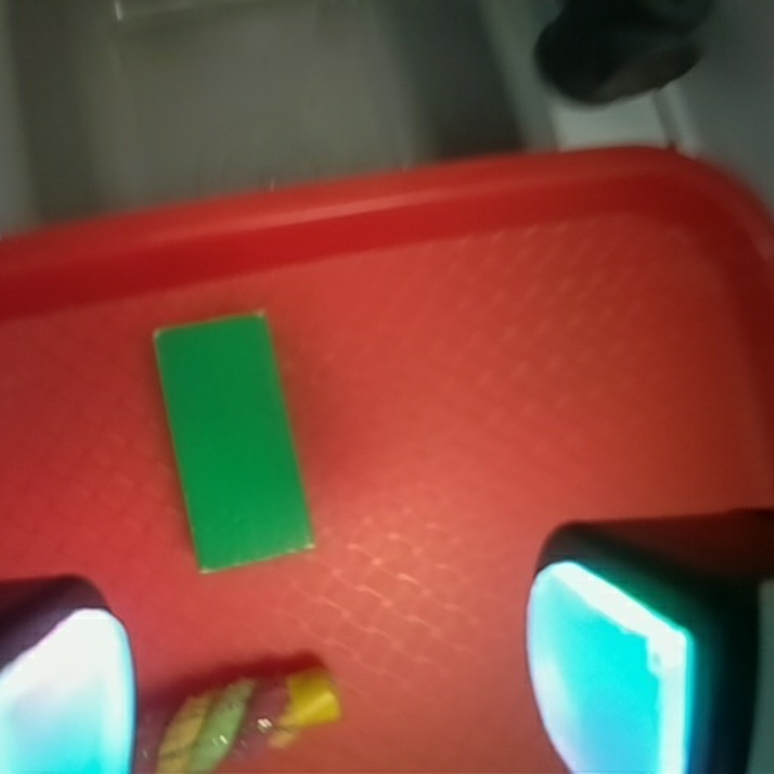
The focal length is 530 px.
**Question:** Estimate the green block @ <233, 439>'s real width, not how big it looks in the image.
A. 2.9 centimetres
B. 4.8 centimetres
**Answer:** A

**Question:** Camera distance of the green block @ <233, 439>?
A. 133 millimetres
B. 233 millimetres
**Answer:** A

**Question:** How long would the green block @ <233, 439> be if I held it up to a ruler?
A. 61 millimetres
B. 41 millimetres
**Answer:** A

